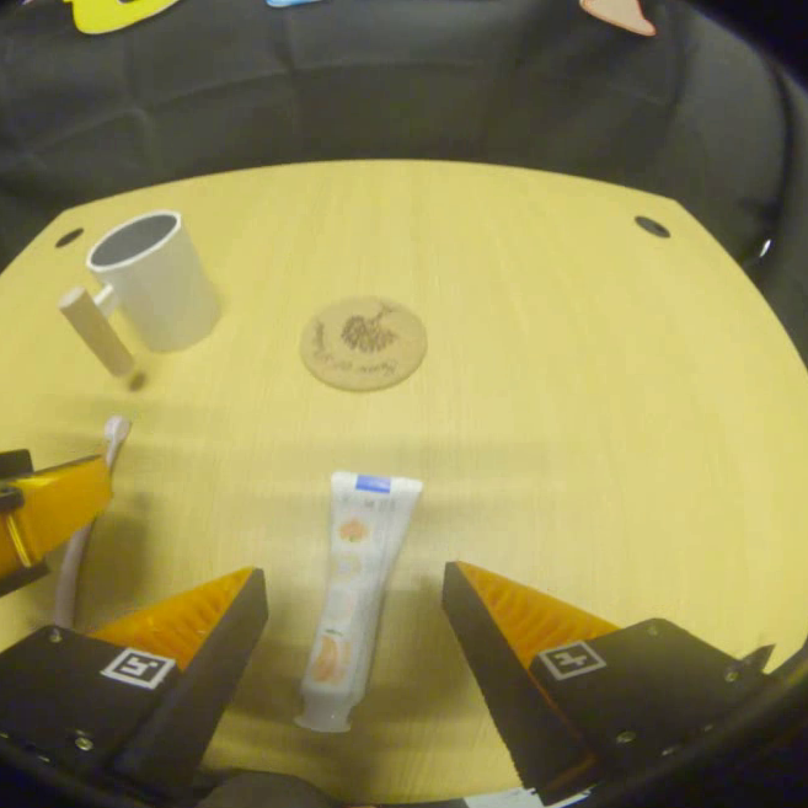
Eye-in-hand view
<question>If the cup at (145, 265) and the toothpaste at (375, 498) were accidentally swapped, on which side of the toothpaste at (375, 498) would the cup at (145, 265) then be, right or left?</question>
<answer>Right.</answer>
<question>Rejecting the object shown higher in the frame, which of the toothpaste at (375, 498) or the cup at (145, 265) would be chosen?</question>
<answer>The toothpaste.</answer>
